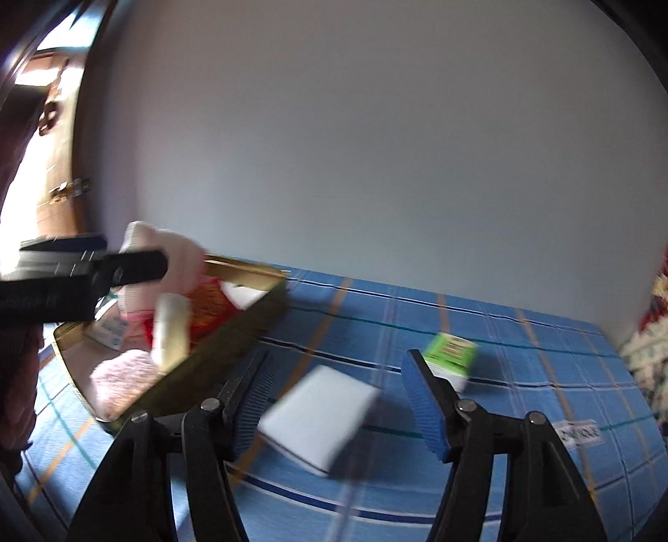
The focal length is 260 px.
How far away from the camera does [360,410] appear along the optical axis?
179mm

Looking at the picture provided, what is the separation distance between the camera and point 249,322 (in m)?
0.271

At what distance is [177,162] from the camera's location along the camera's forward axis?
487 mm

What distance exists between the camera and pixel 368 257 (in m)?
0.473

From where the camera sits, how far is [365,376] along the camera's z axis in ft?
0.810

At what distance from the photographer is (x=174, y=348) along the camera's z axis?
0.633 ft

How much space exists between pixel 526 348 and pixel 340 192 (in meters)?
0.396

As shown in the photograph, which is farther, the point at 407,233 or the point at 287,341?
the point at 407,233

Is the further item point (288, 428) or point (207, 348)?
point (207, 348)

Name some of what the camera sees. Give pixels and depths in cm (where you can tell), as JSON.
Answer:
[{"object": "red packet", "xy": [208, 304]}, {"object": "white sponge block", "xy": [321, 416], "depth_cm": 17.2}, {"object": "green-and-white tissue pack", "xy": [451, 361], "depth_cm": 23.1}, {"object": "bed", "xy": [522, 333], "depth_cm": 31.5}, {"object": "pink towel roll", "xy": [120, 380]}, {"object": "gold tin box", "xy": [234, 333], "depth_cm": 24.8}]

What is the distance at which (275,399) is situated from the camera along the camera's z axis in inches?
8.45

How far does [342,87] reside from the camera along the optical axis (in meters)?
0.348

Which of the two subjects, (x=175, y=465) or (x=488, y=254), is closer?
(x=175, y=465)

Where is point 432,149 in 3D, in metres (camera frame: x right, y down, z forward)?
(0.161, -0.228, 0.362)

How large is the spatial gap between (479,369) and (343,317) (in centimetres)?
18.7

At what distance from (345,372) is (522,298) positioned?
1.341 ft

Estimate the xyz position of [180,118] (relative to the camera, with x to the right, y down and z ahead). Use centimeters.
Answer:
(-37.5, -40.8, 43.6)

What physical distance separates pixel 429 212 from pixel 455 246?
7.7cm
